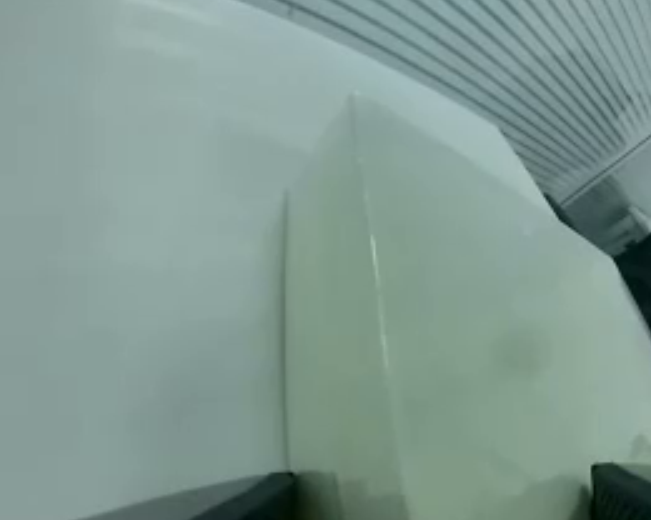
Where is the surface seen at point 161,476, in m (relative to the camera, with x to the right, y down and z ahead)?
(-0.047, 0.057, 0.095)

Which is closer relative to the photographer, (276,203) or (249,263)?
(249,263)

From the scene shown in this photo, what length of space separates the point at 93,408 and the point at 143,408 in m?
0.014

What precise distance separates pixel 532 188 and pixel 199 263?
0.415 meters

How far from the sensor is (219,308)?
0.134m

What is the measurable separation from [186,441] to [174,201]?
0.090 metres

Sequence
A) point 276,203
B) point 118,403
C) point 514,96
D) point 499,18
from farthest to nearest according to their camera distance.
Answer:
1. point 514,96
2. point 499,18
3. point 276,203
4. point 118,403

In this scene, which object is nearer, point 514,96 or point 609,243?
point 514,96

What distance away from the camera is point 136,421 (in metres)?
0.101

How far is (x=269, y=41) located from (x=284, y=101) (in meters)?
0.076

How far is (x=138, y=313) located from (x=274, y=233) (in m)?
0.066

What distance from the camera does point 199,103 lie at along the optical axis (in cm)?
19.4

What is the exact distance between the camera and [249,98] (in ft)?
0.714

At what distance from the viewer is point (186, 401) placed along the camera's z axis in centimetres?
11.0

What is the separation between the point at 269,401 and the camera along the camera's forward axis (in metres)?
0.121

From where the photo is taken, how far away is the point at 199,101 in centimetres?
19.5

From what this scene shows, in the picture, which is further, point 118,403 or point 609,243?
point 609,243

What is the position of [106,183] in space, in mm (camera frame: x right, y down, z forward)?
(-83, -29, 141)

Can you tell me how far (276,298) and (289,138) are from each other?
0.105 m

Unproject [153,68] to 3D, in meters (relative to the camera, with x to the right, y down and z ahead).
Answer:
(-0.093, -0.099, 0.192)

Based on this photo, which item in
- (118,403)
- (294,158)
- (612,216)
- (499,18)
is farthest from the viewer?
(612,216)

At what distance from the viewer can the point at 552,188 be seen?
83.2cm

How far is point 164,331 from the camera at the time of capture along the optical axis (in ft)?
0.395
